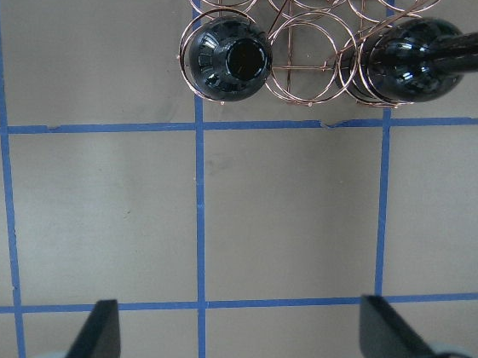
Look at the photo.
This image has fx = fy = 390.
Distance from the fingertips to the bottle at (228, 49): one hundred forty-seven millimetres.
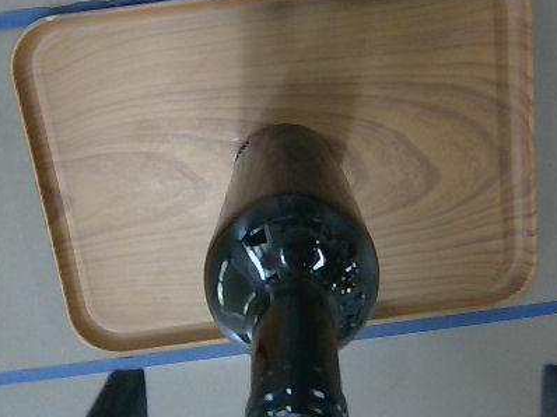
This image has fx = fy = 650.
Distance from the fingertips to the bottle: eighty-four millimetres.
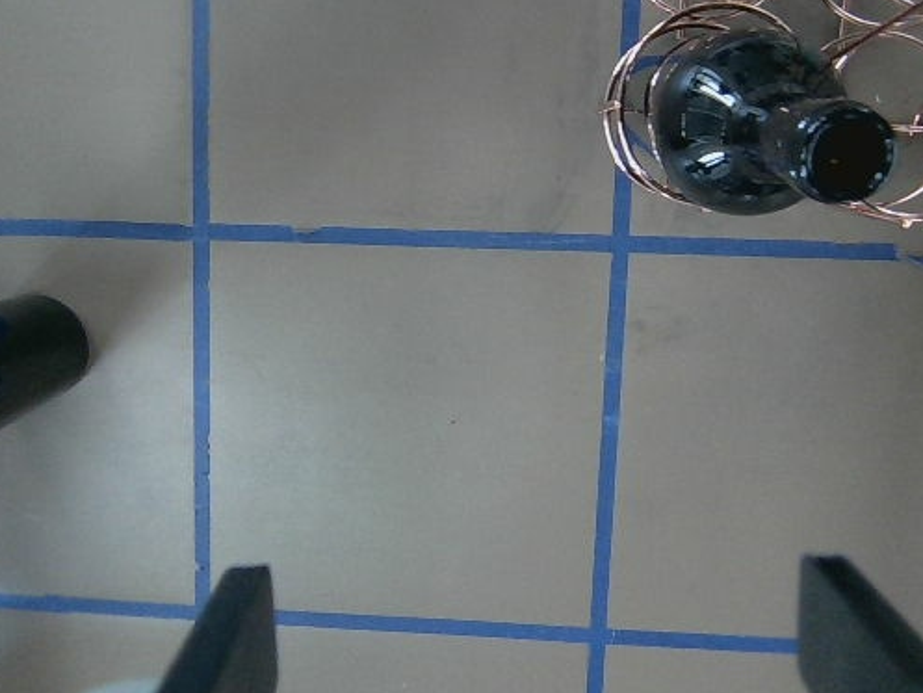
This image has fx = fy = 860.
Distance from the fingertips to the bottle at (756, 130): one hundred seventy-nine millimetres.
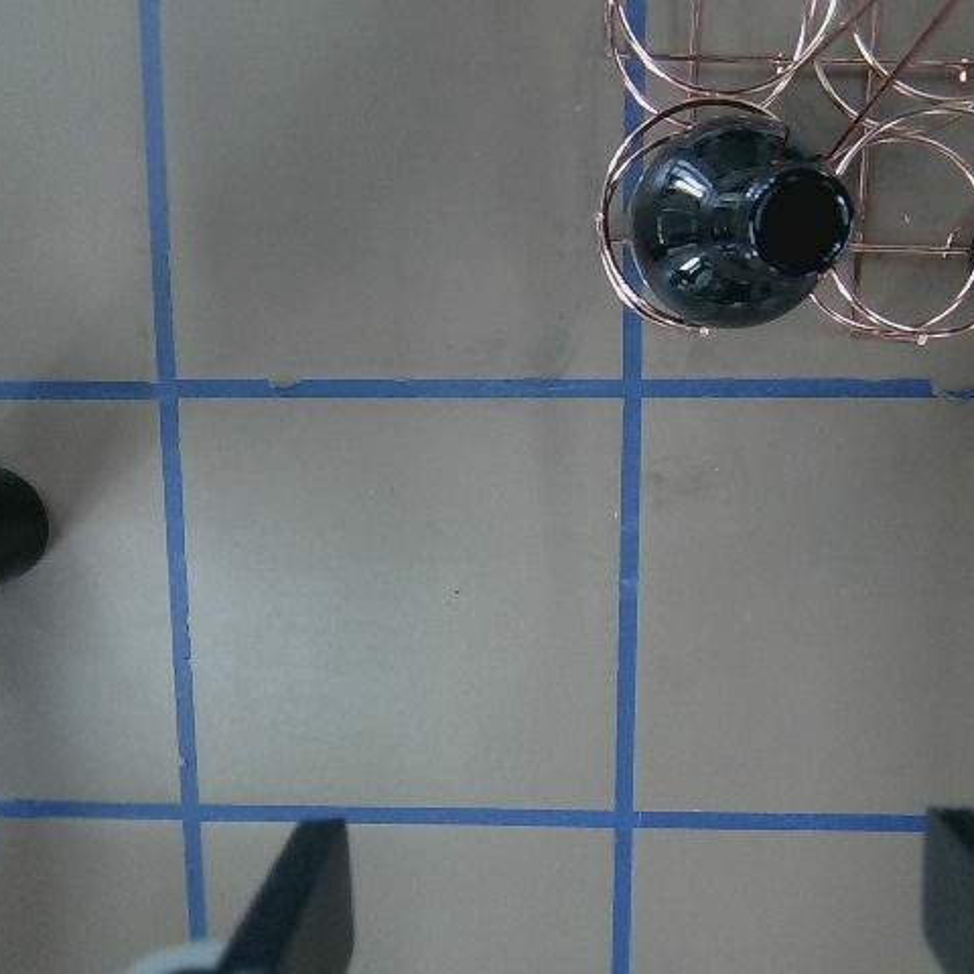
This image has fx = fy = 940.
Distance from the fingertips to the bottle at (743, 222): one hundred forty-seven millimetres.
